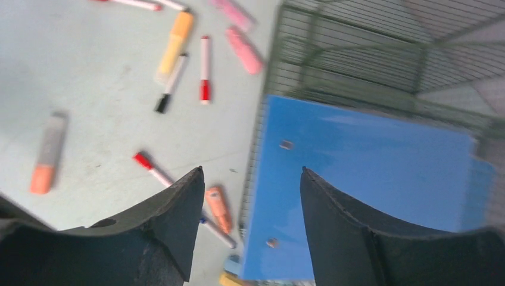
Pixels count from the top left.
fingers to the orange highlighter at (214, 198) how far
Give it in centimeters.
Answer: 30.1
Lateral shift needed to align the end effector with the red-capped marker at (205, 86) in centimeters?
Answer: 7.8 left
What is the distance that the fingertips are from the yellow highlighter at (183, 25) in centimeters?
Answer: 34.2
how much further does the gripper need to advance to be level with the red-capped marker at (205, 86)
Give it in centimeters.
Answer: 25.7
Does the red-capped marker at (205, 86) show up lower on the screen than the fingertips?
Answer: no
